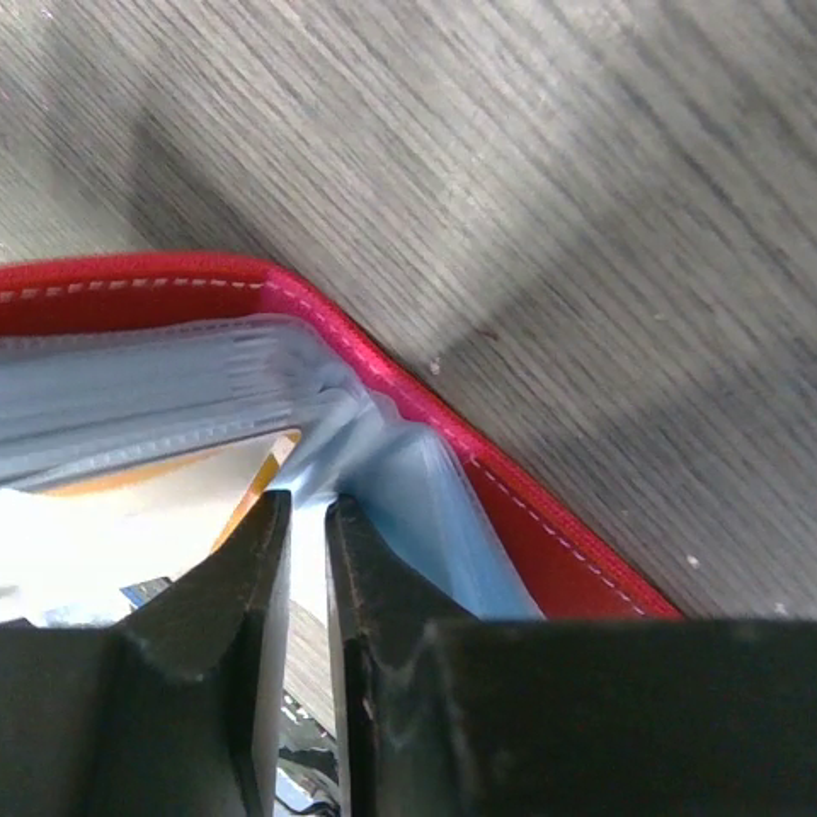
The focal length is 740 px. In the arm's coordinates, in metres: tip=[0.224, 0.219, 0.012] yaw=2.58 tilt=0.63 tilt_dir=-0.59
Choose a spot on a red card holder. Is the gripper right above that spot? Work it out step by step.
Red card holder: pixel (109, 293)
Spot straight below the gripper: (324, 484)
Error right in the picture: about -0.020 m
Error up in the picture: about 0.058 m
Picture right, in the arm's axes = (cos(yaw), sin(yaw)) = (cos(2.58), sin(2.58)) = (-0.846, 0.533)
Picture up, in the arm's axes = (-sin(yaw), cos(yaw)) = (-0.533, -0.846)
Move = error right * picture right + error up * picture up = -0.020 * (-0.846, 0.533) + 0.058 * (-0.533, -0.846) = (-0.014, -0.060) m
Target = tip + move = (0.224, 0.219) + (-0.014, -0.060) = (0.210, 0.159) m
Length of the move = sqrt((-0.014)^2 + (-0.060)^2) = 0.062 m
Lined up (within 0.02 m)? 0.062 >= 0.02, so no
